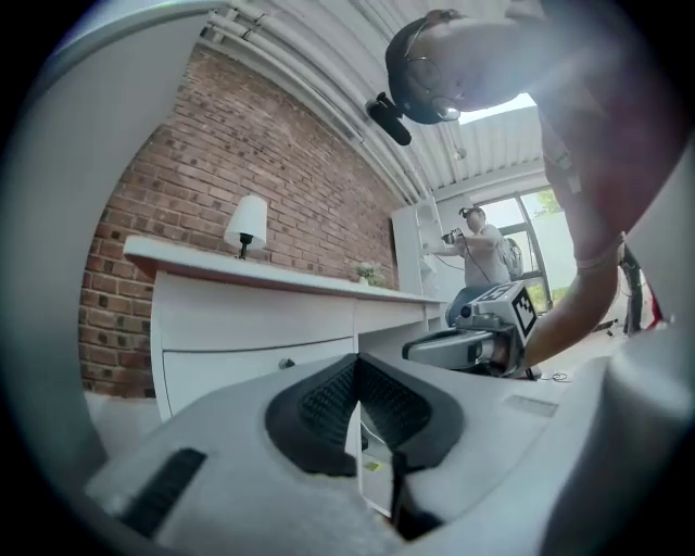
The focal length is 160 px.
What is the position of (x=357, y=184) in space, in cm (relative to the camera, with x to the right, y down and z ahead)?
(5.8, -96.7, 157.5)

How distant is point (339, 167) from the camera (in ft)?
4.481

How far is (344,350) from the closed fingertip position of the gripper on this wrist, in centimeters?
19.0

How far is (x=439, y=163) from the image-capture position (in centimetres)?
221.0

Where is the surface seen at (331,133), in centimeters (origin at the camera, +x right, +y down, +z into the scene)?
(-21.1, -148.7, 136.8)

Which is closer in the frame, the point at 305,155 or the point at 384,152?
the point at 305,155

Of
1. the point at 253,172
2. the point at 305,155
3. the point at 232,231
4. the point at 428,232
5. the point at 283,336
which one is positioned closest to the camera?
the point at 283,336

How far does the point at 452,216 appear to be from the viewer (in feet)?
8.712

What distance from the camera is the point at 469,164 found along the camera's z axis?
2112 millimetres

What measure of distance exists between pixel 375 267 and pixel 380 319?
77.8cm

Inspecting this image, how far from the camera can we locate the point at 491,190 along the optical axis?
2.231 m

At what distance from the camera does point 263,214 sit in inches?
22.22

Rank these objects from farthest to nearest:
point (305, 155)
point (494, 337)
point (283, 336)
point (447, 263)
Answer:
1. point (447, 263)
2. point (305, 155)
3. point (283, 336)
4. point (494, 337)

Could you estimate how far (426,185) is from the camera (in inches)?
107.33

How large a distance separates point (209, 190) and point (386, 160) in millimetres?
2084

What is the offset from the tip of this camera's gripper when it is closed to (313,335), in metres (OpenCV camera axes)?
(-0.067, 0.035, 0.127)

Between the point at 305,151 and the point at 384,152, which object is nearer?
the point at 305,151

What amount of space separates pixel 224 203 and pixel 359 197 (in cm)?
125.5

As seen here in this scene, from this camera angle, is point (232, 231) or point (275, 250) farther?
point (275, 250)

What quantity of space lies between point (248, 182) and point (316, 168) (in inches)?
23.99

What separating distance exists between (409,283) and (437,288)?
0.912 m

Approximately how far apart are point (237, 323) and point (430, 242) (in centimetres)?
179.7

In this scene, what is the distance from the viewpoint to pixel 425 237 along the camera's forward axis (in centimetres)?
167.8

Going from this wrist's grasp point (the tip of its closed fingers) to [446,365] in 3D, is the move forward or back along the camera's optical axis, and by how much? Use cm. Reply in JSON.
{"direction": "forward", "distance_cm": 2.6}

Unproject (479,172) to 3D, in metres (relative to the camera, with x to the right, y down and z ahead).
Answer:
(2.303, -1.898, 2.222)

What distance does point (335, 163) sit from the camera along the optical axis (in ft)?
4.350

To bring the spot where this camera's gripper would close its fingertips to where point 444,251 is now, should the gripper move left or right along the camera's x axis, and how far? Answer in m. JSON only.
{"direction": "right", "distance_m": 0.912}
